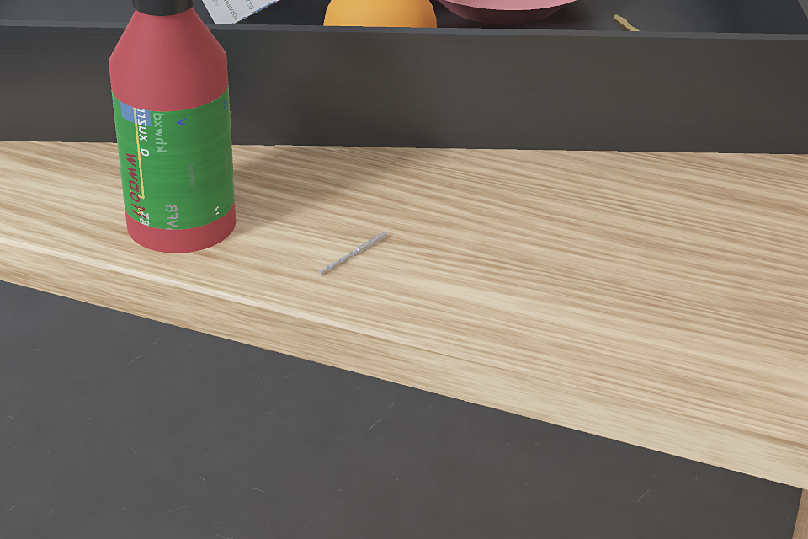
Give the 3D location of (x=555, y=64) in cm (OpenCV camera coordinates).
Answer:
(8.7, -11.8, 81.0)

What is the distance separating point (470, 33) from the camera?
800 millimetres

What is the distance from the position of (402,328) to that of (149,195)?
151 millimetres

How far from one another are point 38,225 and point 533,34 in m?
0.297

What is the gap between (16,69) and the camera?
2.661 feet

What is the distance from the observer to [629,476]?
1557mm

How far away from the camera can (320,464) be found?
5.126 ft

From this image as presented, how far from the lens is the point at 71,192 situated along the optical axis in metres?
0.792

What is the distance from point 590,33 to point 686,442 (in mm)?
262

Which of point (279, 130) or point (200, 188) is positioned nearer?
point (200, 188)

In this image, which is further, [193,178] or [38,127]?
[38,127]

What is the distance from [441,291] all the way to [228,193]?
127mm

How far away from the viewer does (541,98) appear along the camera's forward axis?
82.3 centimetres

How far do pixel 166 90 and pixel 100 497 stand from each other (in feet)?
2.995

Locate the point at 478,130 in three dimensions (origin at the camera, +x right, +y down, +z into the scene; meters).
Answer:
(0.044, -0.083, 0.835)

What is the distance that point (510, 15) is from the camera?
958 mm

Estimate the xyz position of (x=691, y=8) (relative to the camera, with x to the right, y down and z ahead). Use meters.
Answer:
(0.207, -0.188, 1.009)

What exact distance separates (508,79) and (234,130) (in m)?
0.165

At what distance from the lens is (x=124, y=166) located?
2.391 feet

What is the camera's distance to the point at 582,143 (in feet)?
2.756

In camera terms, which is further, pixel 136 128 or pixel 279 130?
pixel 279 130
